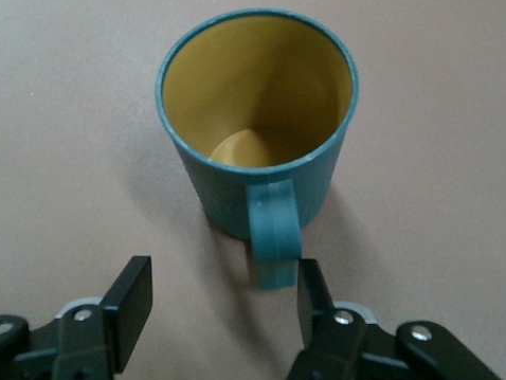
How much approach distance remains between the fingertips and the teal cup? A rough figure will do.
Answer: 7 cm
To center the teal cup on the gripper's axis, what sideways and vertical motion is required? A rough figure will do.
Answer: right by 1 cm; up by 8 cm
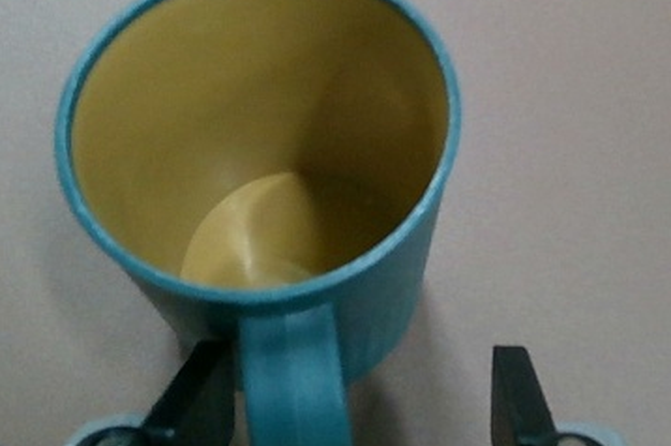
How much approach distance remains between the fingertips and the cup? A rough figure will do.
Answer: 5 cm
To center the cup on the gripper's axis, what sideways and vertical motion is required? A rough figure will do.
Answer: left by 3 cm; up by 6 cm
